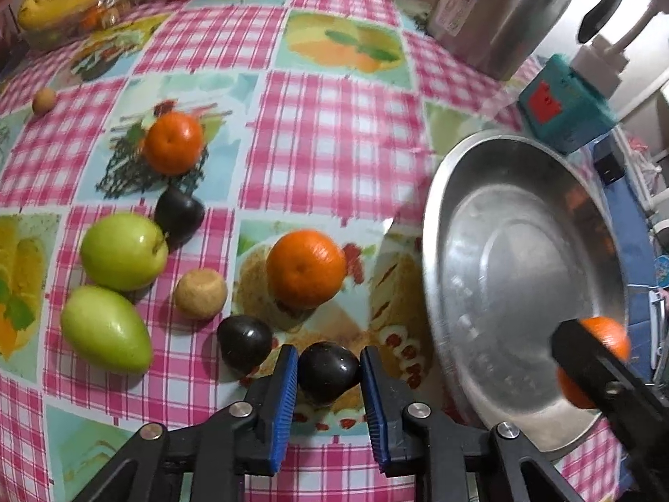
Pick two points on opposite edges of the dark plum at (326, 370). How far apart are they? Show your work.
True span ~ 2.4 cm
Endpoints: (308, 345), (344, 393)
Apparent span = sqrt((344 - 308)**2 + (393 - 345)**2) = 60 px
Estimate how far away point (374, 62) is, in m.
0.209
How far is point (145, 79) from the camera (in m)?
0.172
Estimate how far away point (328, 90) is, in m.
0.193
